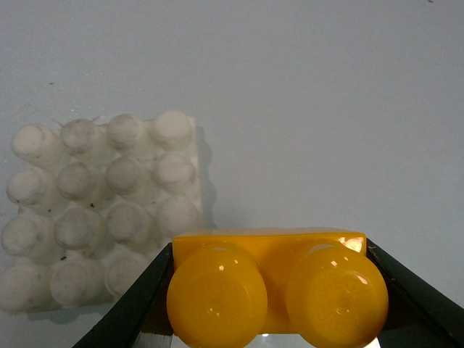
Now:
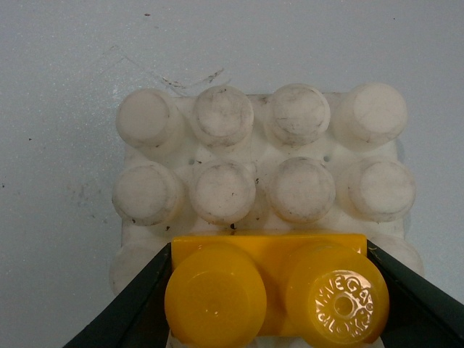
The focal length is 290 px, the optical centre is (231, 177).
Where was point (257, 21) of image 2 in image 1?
[125, 84]
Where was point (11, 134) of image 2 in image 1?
out of view
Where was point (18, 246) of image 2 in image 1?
out of view
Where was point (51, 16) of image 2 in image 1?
out of view
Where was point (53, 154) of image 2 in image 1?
out of view
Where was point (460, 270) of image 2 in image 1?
hidden
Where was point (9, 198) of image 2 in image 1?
out of view
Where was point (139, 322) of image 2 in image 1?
on the gripper
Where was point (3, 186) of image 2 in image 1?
out of view
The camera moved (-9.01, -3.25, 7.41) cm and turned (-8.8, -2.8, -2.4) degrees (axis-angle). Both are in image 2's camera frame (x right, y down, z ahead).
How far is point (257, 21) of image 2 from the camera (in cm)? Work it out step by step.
Match in image 1: (125, 84)
Lens distortion: small
With the camera's turn undone = (125, 84) rotated by (8.8, 2.8, 2.4) degrees = (140, 30)
Disparity in x = 140 − 257 = -117 px
Pixels from centre = 140 − 231 = -91 px
Depth = (focal length × move right − pixels from centre × move ahead) / disparity = (290 × (-9.01) − (-91) × 7.41) / (-117) = (-2612.9 − (-674.31)) / (-117) = -1938.59 / (-117) = 16.6 cm
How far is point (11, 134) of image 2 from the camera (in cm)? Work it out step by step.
Match in image 1: out of view, so can't triangulate
Depth by eye ≈ 15.8 cm
